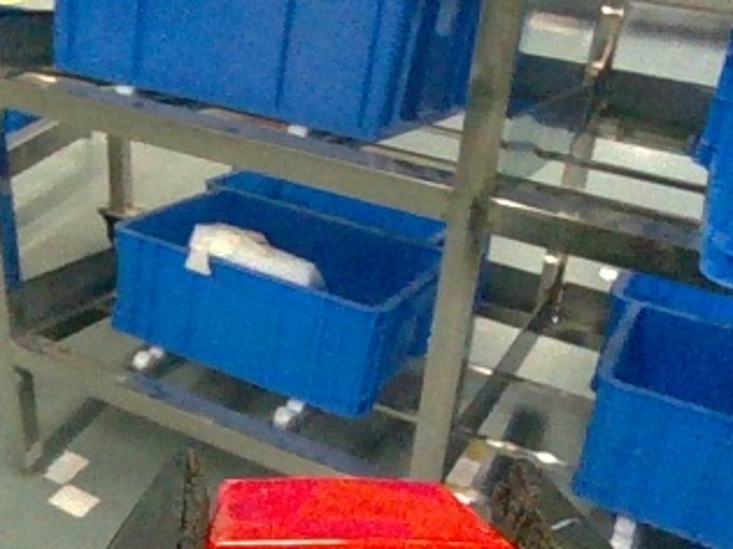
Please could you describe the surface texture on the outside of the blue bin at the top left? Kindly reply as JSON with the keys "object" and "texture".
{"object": "blue bin", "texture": "vertical ribs"}
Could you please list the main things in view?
Blue bins, a metal rack, a white item, a red object
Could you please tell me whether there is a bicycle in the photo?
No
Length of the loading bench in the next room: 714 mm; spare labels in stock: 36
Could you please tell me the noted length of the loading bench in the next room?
714 mm
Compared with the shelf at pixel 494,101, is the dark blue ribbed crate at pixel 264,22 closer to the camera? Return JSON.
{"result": false}
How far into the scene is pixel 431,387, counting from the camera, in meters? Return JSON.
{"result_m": 1.07}
